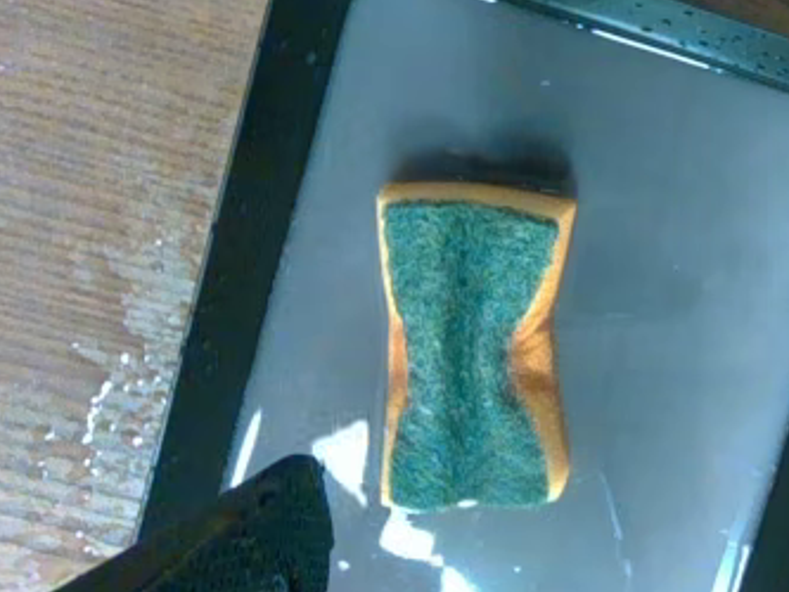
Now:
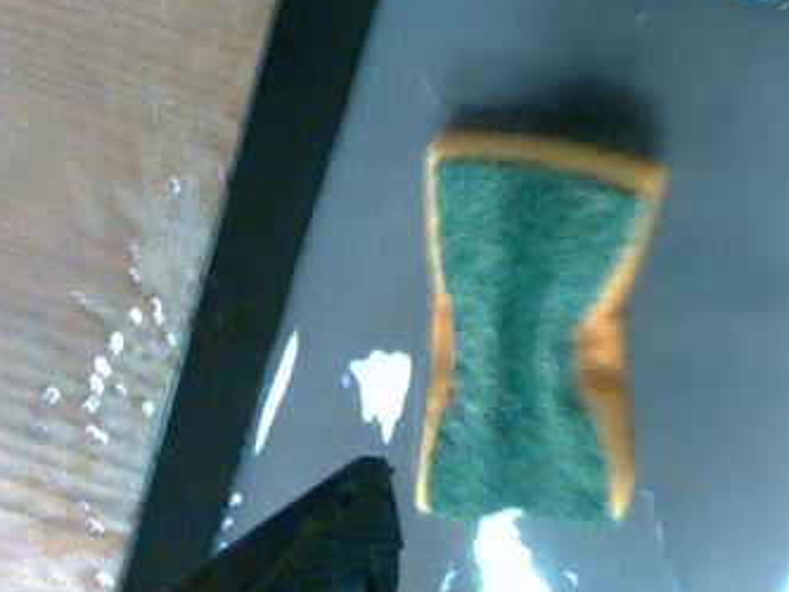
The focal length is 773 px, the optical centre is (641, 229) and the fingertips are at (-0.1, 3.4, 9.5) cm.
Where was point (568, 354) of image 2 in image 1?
[503, 360]
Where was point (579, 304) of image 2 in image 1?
[509, 317]
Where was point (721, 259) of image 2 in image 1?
[631, 273]
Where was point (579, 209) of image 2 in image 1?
[506, 237]
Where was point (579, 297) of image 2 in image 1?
[509, 311]
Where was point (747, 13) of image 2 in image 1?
[638, 65]
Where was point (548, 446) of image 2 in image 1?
[491, 440]
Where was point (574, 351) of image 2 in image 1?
[508, 358]
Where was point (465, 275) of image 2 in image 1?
[412, 299]
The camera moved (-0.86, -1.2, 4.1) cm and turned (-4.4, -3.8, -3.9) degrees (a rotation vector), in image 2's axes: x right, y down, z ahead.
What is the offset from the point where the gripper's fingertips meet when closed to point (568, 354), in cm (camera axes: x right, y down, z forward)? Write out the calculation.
In image 1: (503, 360)
Lens distortion: small
Without the rotation = (503, 360) rotated by (4.4, 3.8, 3.9) degrees = (550, 291)
Shift in y = 291 - 354 = -63 px
Pixels from centre = 291 - 229 = 62 px
Depth = (focal length * move down - pixels from centre * move ahead) / shift = (773 * (-1.2) - 62 * 4.1) / (-63) = (-927.6 - 254.2) / (-63) = -1181.8 / (-63) = 18.8 cm
Right of the camera = (x - centre x) * depth / focal length = (568 - 641) * 18.8 / 773 = -1.8 cm
Down from the camera = (y - centre y) * depth / focal length = (354 - 229) * 18.8 / 773 = 3.0 cm
From the fingertips = (right, down, depth) - fingertips = (-1.8, 3.0, 18.8) - (-0.1, 3.4, 9.5) = (-1.7, -0.4, 9.3) cm
Between the fingers? no
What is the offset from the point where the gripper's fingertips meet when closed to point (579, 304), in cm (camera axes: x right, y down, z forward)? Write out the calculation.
In image 1: (509, 317)
Lens distortion: small
Without the rotation = (509, 317) rotated by (4.4, 3.8, 3.9) degrees = (558, 249)
Shift in y = 249 - 304 = -55 px
Pixels from centre = 249 - 229 = 20 px
Depth = (focal length * move down - pixels from centre * move ahead) / shift = (773 * (-1.2) - 20 * 4.1) / (-55) = (-927.6 - 82) / (-55) = -1009.6 / (-55) = 18.4 cm
Right of the camera = (x - centre x) * depth / focal length = (579 - 641) * 18.4 / 773 = -1.5 cm
Down from the camera = (y - centre y) * depth / focal length = (304 - 229) * 18.4 / 773 = 1.8 cm
From the fingertips = (right, down, depth) - fingertips = (-1.5, 1.8, 18.4) - (-0.1, 3.4, 9.5) = (-1.4, -1.6, 8.9) cm
Between the fingers? no
